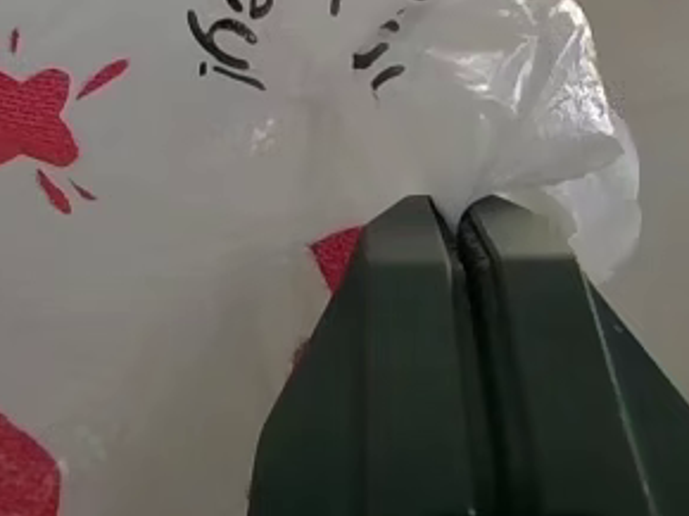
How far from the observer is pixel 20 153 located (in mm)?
111

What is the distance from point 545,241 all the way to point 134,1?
2.55 inches

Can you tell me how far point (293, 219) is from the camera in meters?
0.12

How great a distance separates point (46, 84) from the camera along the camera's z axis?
0.11 meters

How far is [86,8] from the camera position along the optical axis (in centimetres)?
11.6

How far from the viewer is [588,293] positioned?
76mm

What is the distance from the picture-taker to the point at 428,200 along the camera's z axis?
4.00 inches

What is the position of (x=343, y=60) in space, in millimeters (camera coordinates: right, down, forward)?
(0, -25, 117)

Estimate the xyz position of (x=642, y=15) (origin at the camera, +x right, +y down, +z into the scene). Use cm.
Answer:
(14.4, -11.7, 43.9)

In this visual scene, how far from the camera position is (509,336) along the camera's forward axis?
7.0 cm

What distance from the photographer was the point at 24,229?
109 millimetres

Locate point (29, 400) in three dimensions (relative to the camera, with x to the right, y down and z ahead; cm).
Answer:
(-3.3, 1.5, 10.0)

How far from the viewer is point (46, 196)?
0.364 ft

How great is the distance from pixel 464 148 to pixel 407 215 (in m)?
0.02

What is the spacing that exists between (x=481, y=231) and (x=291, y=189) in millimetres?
37
